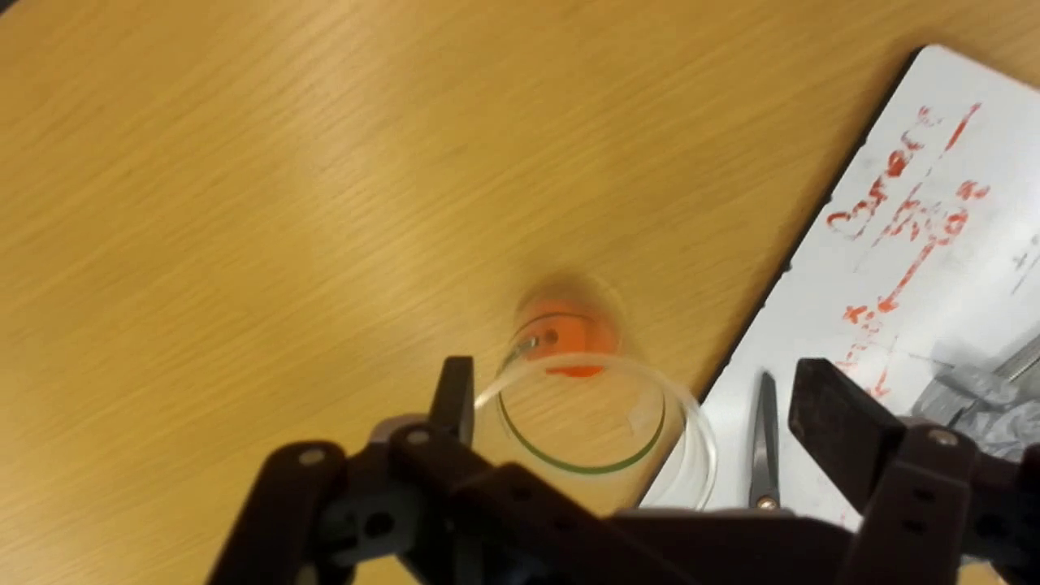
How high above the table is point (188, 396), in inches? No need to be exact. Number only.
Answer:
0
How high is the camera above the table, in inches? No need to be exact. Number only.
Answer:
11
